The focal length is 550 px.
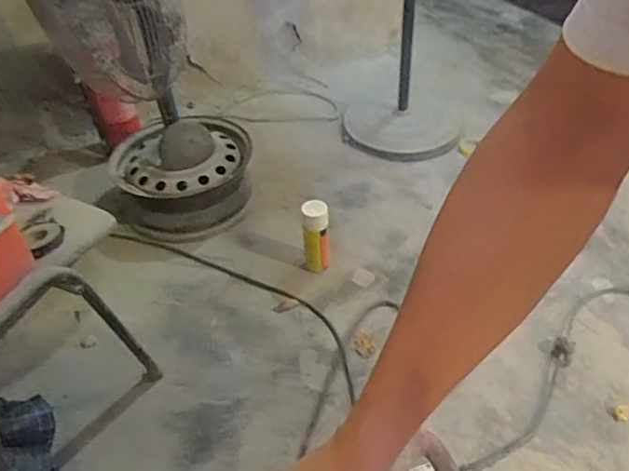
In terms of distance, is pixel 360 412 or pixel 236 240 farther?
pixel 236 240

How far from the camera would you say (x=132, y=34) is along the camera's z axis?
1354mm

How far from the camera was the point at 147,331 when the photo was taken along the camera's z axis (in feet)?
4.278

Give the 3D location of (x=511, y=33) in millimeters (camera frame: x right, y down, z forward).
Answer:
(923, -946, 2575)

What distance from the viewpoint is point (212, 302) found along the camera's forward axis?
1.378 meters

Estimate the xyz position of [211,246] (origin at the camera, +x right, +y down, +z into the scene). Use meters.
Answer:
(-0.286, 0.030, 1.538)

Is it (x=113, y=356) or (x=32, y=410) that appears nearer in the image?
(x=32, y=410)

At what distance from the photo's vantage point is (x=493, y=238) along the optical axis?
34.1cm

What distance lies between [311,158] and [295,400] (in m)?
0.912

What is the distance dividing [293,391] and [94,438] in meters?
0.409

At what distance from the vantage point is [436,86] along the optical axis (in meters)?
2.011

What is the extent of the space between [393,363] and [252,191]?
51.75 inches

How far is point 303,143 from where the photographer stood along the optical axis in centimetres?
191.2

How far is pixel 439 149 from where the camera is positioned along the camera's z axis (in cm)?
187.4

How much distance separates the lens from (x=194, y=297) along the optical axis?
4.578 ft

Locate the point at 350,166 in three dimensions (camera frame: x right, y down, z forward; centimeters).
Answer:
(12.1, -23.0, 182.1)

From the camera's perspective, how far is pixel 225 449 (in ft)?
3.617

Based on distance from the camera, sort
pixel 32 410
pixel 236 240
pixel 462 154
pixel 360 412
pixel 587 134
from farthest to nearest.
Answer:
1. pixel 462 154
2. pixel 236 240
3. pixel 32 410
4. pixel 360 412
5. pixel 587 134

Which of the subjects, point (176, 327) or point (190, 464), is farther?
point (176, 327)

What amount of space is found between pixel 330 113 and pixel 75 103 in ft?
2.953

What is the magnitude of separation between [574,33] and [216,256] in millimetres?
1290

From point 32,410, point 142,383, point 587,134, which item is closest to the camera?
point 587,134

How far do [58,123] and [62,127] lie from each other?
0.068 ft
